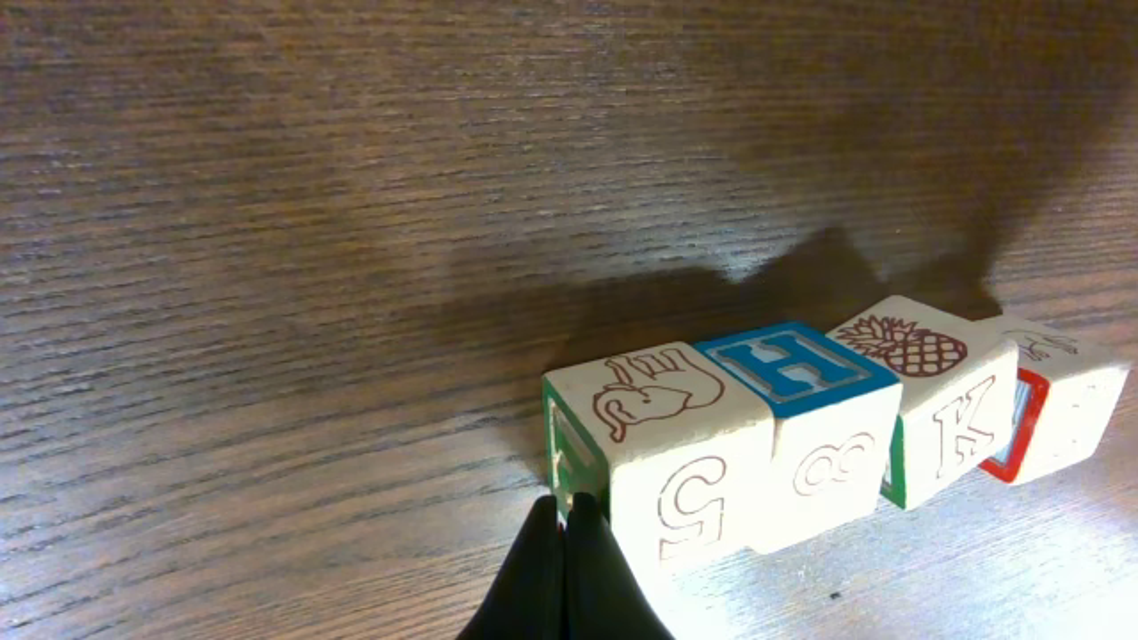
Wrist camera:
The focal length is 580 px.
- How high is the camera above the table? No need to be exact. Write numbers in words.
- Nine centimetres.
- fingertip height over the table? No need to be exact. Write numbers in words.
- Two centimetres.
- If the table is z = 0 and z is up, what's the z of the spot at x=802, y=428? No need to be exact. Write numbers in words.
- Three centimetres.
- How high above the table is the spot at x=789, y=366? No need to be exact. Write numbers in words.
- Two centimetres.
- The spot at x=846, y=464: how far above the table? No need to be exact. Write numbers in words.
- Three centimetres.
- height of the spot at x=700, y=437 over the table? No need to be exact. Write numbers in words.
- Three centimetres.
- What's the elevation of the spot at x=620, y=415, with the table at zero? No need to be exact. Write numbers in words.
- Two centimetres.
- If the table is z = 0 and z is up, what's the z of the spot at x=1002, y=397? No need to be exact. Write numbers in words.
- Three centimetres.
